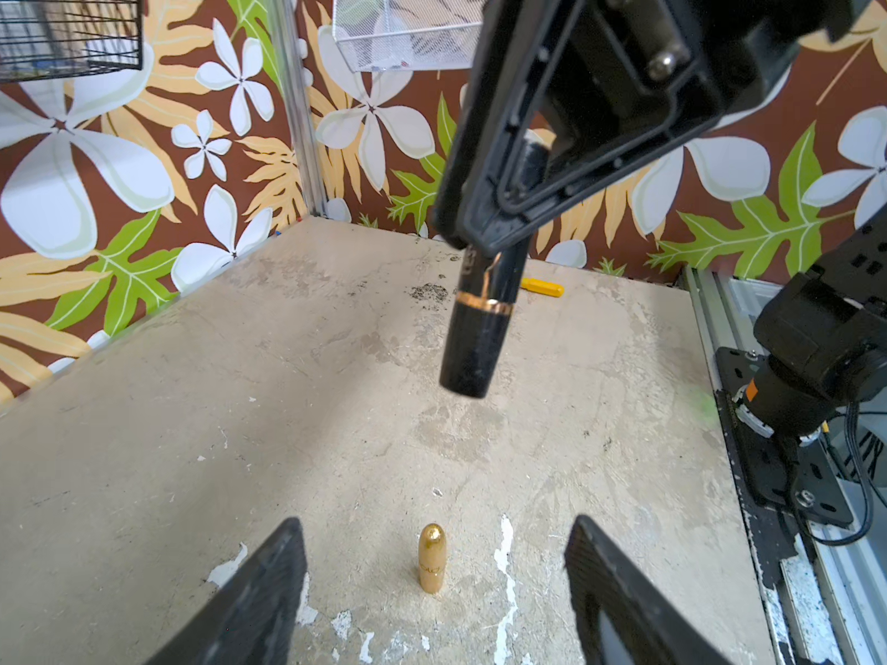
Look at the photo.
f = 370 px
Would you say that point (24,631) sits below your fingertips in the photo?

Yes.

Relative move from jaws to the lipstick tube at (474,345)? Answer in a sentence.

Relative to the gripper's fingertips, the lipstick tube at (474,345) is positioned 1.1 centimetres right, 2.9 centimetres up and 4.3 centimetres forward.

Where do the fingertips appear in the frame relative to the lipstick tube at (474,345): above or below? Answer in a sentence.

In the frame, the fingertips are below the lipstick tube at (474,345).

